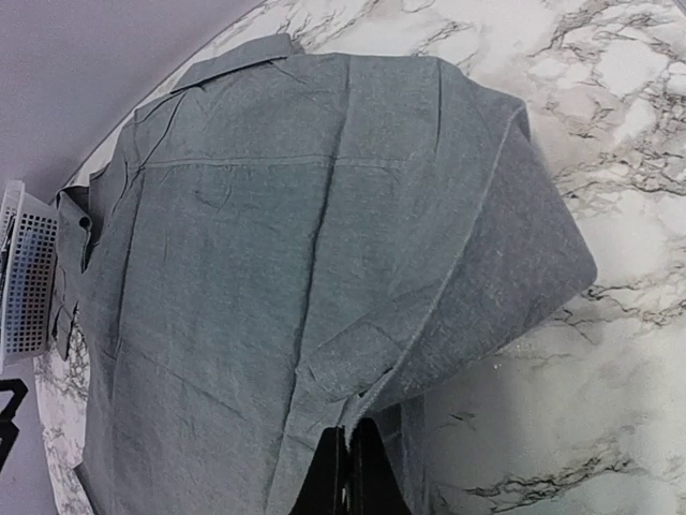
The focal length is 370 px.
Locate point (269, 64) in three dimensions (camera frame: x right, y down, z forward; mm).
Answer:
(-56, -166, 292)

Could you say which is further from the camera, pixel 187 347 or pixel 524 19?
pixel 187 347

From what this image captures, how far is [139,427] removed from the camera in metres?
0.35

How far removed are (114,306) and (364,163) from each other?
337 millimetres

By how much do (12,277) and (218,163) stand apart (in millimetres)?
472

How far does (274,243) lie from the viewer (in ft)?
0.92

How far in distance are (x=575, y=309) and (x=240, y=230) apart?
9.95 inches

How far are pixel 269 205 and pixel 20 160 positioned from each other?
0.61 m

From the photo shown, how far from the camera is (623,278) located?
0.16m

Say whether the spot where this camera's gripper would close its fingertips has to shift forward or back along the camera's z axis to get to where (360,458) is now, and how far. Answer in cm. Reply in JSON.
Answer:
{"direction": "back", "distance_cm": 2.0}

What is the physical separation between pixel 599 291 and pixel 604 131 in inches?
3.80

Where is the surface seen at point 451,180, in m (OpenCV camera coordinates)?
(0.071, -0.045, 0.213)

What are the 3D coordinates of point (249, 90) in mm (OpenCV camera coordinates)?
(-74, -143, 297)

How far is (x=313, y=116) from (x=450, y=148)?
0.12 m

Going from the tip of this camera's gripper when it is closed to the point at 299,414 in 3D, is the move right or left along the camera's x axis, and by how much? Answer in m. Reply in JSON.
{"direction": "left", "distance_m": 0.025}

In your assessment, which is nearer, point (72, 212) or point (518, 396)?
point (518, 396)

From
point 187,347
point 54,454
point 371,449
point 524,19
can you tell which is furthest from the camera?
point 54,454

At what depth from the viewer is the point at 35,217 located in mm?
489

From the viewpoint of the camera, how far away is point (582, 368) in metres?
0.16

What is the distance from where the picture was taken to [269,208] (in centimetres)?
29.3

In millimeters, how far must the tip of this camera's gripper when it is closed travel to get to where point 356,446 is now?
15

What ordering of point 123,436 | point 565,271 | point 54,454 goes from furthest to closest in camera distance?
point 54,454 → point 123,436 → point 565,271

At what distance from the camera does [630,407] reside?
145 mm

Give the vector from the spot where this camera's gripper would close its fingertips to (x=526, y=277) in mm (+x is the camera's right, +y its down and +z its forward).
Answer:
(82, -42, 51)

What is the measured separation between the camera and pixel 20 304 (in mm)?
480

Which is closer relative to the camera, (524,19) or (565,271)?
(565,271)

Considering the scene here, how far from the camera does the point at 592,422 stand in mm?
155
